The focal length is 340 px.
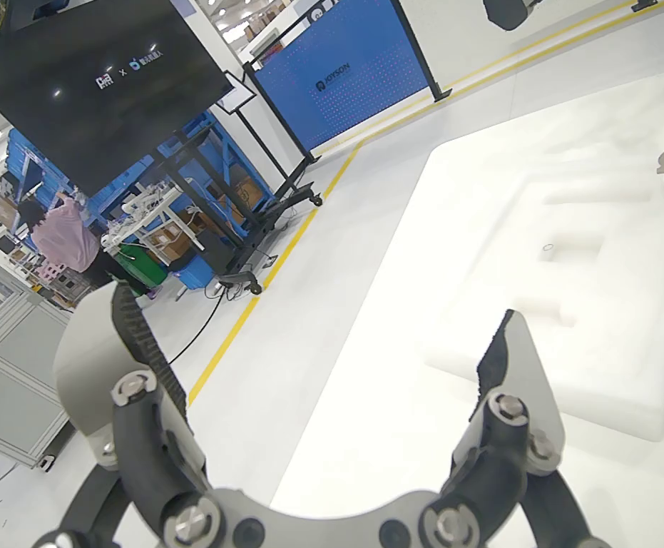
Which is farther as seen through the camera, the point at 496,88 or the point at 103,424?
the point at 496,88

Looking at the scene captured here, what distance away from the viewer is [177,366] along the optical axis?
88.67 inches

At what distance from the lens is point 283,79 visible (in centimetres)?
345.0

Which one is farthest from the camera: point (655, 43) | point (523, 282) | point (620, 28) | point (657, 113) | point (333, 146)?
point (333, 146)

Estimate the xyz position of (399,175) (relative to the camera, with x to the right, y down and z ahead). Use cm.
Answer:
(46.2, -67.2, 237.7)

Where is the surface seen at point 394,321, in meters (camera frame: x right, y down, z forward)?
(0.082, 0.062, 0.444)

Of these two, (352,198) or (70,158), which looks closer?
(70,158)

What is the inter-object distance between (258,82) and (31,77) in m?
2.314

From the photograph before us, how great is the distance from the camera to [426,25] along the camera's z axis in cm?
266.7

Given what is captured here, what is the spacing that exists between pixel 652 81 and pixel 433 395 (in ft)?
2.034

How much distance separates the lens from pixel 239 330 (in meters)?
2.114

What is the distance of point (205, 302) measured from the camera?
2843 mm

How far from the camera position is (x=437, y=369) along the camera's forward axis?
14.04 inches

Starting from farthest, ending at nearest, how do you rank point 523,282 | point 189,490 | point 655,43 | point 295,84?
point 295,84
point 655,43
point 523,282
point 189,490

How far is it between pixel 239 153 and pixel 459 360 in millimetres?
3339

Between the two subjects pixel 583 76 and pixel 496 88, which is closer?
pixel 583 76

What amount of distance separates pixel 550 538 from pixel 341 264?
1.911 m

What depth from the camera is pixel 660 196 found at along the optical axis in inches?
12.72

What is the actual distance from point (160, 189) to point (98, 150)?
89.5 centimetres

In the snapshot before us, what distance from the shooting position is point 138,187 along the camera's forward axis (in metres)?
3.389

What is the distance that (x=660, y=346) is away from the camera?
0.235 m

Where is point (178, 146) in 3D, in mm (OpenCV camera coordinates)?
(-1076, -894, 2409)

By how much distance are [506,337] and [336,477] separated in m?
0.295
